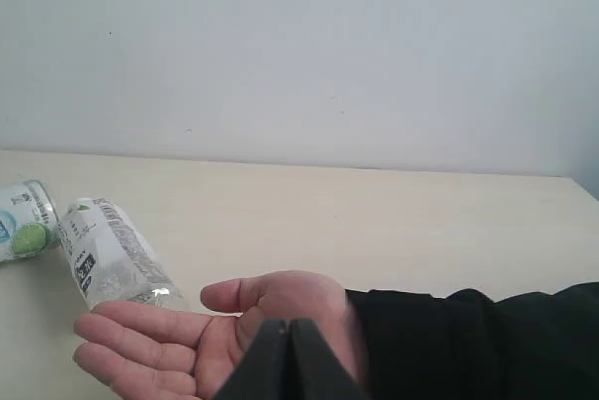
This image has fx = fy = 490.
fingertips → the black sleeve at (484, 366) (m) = 0.142
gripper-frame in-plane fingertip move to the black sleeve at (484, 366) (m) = right by 0.092; down by 0.069
